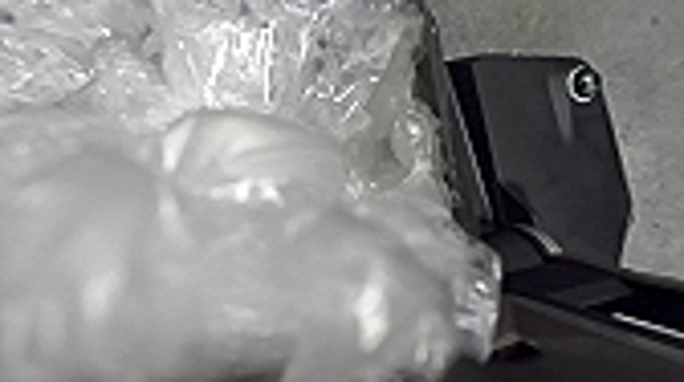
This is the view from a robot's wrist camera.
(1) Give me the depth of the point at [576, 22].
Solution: 96.1 cm from the camera.
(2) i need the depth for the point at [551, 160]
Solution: I'd estimate 54.1 cm.
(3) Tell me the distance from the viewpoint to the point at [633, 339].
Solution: Maybe 21.2 cm.
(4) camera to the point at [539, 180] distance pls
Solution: I'd say 53.0 cm.
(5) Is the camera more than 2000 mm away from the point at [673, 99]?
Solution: no
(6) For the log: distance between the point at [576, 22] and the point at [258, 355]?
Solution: I'd say 116.3 cm.
